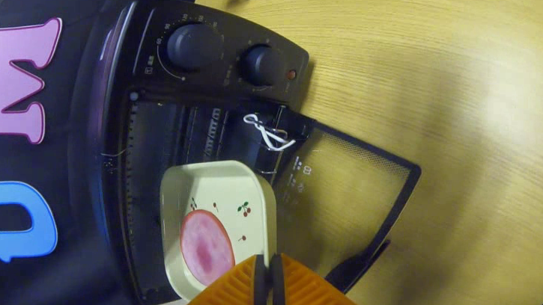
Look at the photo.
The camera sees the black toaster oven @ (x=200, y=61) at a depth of 14.2 centimetres.
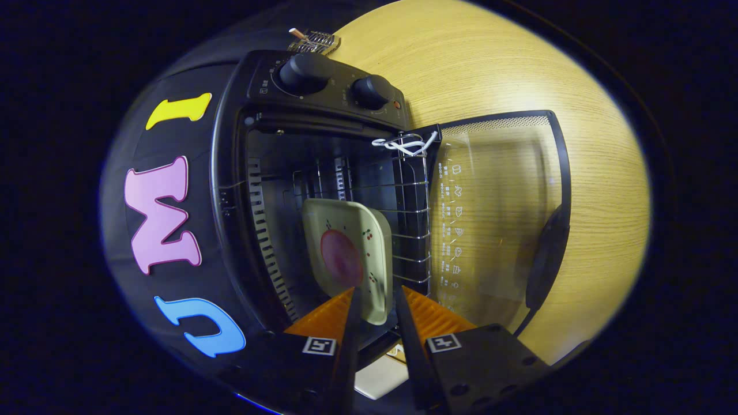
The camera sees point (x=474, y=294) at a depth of 20.2 centimetres.
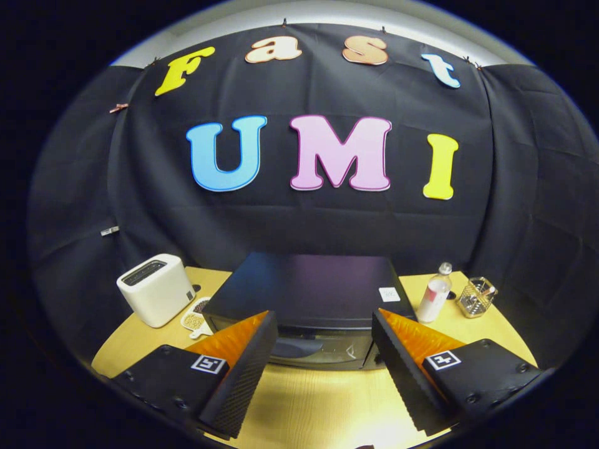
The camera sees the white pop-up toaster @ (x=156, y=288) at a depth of 39.5 centimetres.
